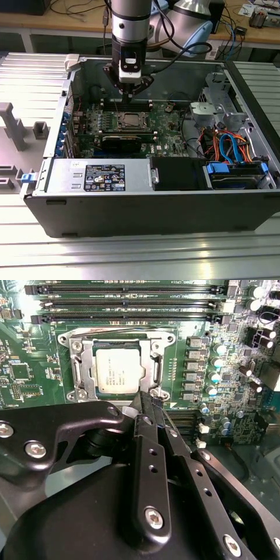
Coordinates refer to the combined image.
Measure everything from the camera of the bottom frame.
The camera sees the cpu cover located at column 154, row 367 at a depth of 8.3 inches.
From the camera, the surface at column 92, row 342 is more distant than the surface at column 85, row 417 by 3.8 inches.
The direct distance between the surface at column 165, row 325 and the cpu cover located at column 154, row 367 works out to 1.4 inches.
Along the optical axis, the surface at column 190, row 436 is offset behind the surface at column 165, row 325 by 2.4 inches.
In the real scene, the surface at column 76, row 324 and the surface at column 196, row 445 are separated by 6.9 inches, point to point.
